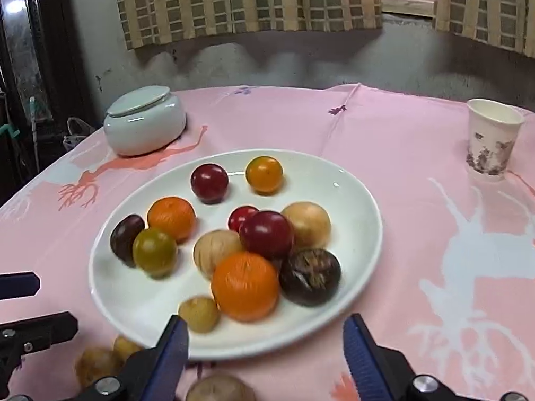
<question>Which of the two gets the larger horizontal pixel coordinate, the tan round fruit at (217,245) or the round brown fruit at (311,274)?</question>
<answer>the round brown fruit</answer>
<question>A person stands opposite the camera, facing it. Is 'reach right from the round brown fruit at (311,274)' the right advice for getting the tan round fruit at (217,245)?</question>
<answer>yes</answer>
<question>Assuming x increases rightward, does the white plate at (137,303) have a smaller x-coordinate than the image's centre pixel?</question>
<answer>yes</answer>
